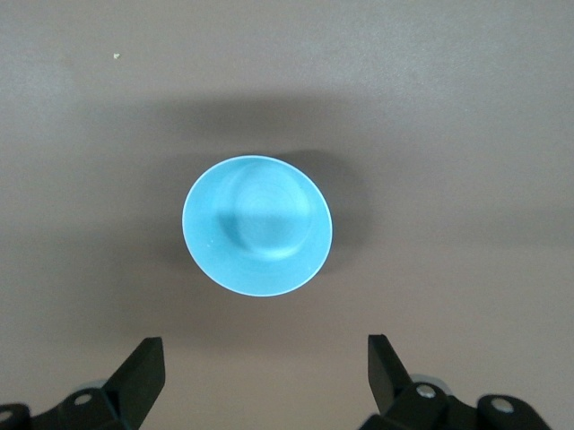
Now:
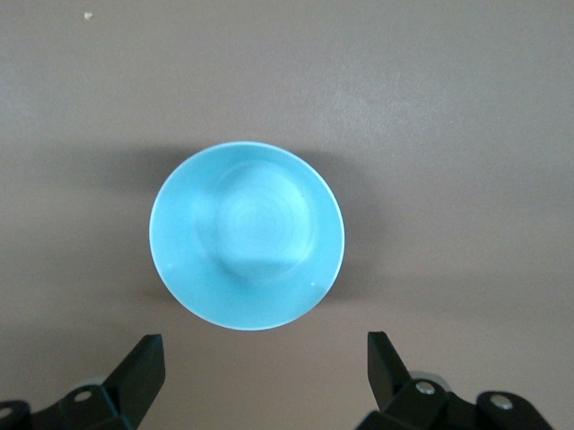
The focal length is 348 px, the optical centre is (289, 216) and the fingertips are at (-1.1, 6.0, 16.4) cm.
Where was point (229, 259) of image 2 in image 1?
[245, 239]
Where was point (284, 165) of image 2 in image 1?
[287, 168]
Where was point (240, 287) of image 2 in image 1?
[255, 261]
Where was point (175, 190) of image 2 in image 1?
[199, 193]
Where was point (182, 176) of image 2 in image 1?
[203, 183]
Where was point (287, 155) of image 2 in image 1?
[289, 166]
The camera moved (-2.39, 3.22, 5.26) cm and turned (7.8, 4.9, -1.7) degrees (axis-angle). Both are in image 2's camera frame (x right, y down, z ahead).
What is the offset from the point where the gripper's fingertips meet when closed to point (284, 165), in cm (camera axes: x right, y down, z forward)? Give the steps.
Match in image 1: (287, 168)
Lens distortion: small
With the camera's turn undone = (287, 168) rotated by (-7.8, -4.9, 1.7) degrees = (258, 215)
Shift in y = 215 - 165 = 50 px
Pixels from centre = 215 - 216 = -1 px
Depth = (focal length * move down - pixels from centre * move ahead) / shift = (348 * 3.22 - (-1) * 5.26) / 50 = (1120.56 - (-5.26)) / 50 = 1125.82 / 50 = 22.5 cm
Right of the camera = (x - centre x) * depth / focal length = (284 - 289) * 22.5 / 348 = -0.3 cm
Down from the camera = (y - centre y) * depth / focal length = (165 - 216) * 22.5 / 348 = -3.3 cm
Offset = (right, down, depth) - fingertips = (-0.3, -3.3, 22.5) - (-1.1, 6.0, 16.4) = (0.8, -9.3, 6.1) cm
Between the fingers? no
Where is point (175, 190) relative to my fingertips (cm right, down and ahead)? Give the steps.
Match in image 1: (199, 193)
Lens distortion: small
With the camera's turn undone = (199, 193) rotated by (-7.8, -4.9, 1.7) degrees = (166, 237)
Shift in y = 237 - 190 = 47 px
Pixels from centre = 237 - 216 = 21 px
Depth = (focal length * move down - pixels from centre * move ahead) / shift = (348 * 3.22 - 21 * 5.26) / 47 = (1120.56 - 110.46) / 47 = 1010.1 / 47 = 21.5 cm
Right of the camera = (x - centre x) * depth / focal length = (175 - 289) * 21.5 / 348 = -7.0 cm
Down from the camera = (y - centre y) * depth / focal length = (190 - 216) * 21.5 / 348 = -1.6 cm
Offset = (right, down, depth) - fingertips = (-7.0, -1.6, 21.5) - (-1.1, 6.0, 16.4) = (-5.9, -7.6, 5.1) cm
Between the fingers? no
